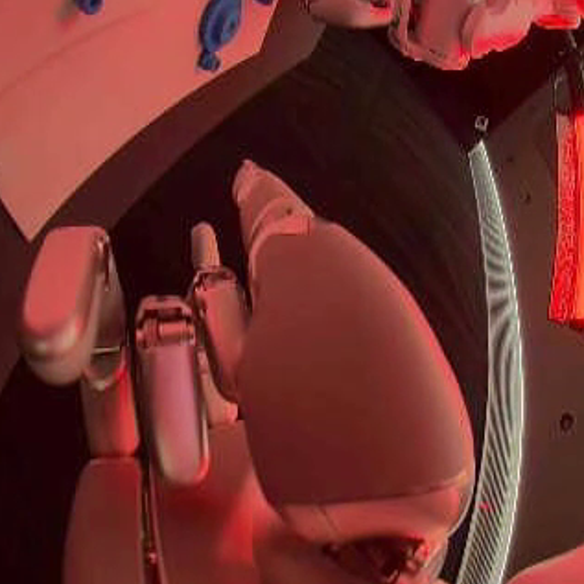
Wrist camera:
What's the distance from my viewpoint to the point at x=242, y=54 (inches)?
11.8 in

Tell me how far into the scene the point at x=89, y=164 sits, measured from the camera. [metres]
0.164 m

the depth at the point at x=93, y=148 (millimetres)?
157 mm

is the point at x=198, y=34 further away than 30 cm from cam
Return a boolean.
false

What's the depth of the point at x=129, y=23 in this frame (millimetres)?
109 mm

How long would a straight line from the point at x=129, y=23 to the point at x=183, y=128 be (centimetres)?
19.9 cm

